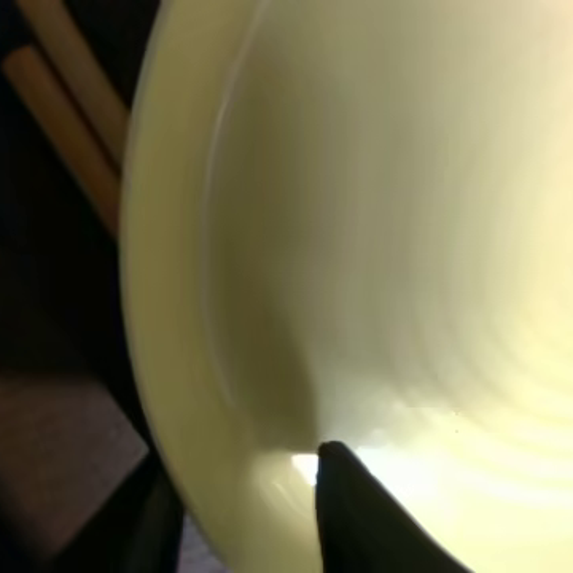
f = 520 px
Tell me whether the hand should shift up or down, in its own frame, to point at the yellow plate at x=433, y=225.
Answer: up
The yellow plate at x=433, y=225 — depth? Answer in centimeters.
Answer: 9.6 cm
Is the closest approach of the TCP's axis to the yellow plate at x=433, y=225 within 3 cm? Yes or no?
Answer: no
